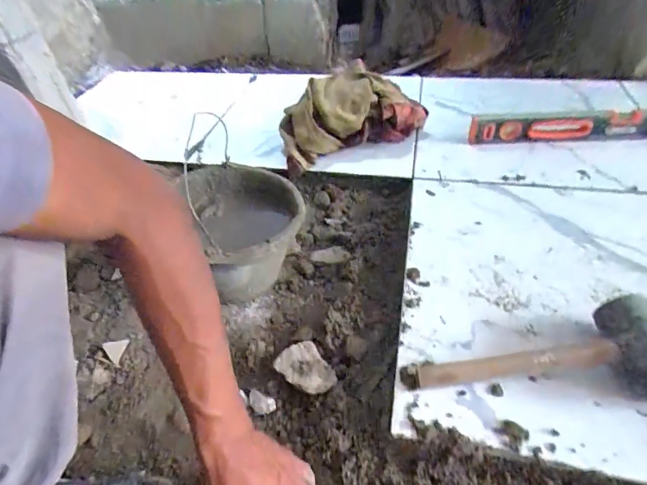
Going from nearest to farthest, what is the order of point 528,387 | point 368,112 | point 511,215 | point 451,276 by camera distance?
1. point 528,387
2. point 451,276
3. point 511,215
4. point 368,112

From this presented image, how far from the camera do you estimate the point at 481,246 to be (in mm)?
654

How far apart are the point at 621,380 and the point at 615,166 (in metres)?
0.506

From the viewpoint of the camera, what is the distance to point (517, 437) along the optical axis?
0.433 m

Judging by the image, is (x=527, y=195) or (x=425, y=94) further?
(x=425, y=94)

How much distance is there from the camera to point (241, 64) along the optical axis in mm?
1354

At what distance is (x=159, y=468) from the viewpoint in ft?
1.603

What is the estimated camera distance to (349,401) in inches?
20.43

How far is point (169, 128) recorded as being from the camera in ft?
4.132

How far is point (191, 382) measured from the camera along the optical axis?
326 mm

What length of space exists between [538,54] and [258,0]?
0.995m

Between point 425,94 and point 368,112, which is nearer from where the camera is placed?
point 368,112

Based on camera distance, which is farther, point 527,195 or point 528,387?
point 527,195

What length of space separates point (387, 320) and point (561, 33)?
126.0 cm

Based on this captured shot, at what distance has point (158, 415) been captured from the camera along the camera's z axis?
54.6cm

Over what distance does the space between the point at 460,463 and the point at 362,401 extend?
0.131 metres

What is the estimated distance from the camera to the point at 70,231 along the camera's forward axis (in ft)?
0.864

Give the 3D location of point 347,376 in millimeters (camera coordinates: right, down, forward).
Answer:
(33, 185, 549)

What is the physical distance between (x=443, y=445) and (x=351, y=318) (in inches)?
8.40

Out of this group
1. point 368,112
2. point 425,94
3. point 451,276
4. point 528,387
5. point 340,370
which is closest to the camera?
point 528,387

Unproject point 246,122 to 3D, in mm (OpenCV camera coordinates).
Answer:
(-243, -382, 1266)

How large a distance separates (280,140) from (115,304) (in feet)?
1.603

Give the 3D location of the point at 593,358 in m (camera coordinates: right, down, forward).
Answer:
(0.316, 0.136, 0.467)
